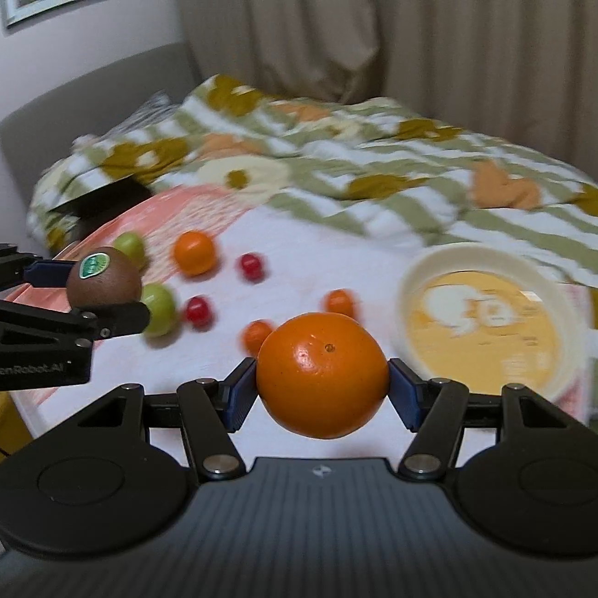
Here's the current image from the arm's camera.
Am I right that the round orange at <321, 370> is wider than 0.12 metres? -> No.
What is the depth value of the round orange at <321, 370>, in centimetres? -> Looks like 11.6 centimetres.
